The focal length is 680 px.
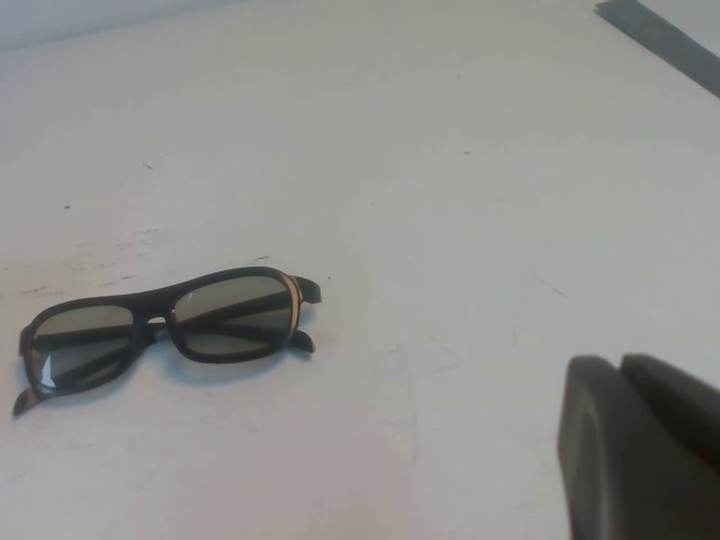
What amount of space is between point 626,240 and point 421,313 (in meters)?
0.12

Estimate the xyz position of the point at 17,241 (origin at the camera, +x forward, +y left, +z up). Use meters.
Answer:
(0.453, 0.224, 0.028)

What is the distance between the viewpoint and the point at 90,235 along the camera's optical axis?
1.463 ft

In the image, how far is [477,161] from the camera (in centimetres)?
44.9

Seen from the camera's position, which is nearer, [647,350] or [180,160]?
[647,350]

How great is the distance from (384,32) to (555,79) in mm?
169

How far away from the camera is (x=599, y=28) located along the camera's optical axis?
54.9 cm

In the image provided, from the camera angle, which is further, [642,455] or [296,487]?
[296,487]

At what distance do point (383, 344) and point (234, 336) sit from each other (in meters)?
0.08

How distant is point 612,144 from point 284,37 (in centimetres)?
32.2

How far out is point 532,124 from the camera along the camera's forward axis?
0.47 metres

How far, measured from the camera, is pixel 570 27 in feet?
1.83

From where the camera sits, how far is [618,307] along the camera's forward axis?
0.34 m

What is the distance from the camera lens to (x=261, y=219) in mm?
434

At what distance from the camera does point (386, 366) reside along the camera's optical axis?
0.34 m

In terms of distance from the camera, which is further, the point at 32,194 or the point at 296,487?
the point at 32,194

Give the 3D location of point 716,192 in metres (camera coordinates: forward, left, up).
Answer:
(0.394, -0.205, 0.053)
